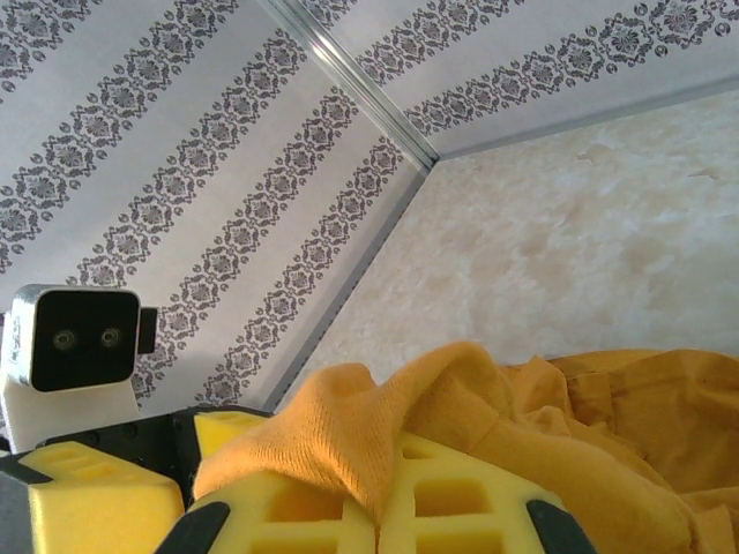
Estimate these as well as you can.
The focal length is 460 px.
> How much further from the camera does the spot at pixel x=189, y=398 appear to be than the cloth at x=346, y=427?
Roughly 70.0cm
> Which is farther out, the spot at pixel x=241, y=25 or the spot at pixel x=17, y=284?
The spot at pixel x=241, y=25
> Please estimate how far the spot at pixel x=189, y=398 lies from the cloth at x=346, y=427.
Roughly 78.4cm
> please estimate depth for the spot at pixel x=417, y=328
Roughly 61.4cm
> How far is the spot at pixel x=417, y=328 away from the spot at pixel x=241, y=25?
Roughly 58.9cm
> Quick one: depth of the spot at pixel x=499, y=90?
Roughly 70.1cm
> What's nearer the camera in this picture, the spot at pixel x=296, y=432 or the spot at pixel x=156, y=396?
The spot at pixel x=296, y=432
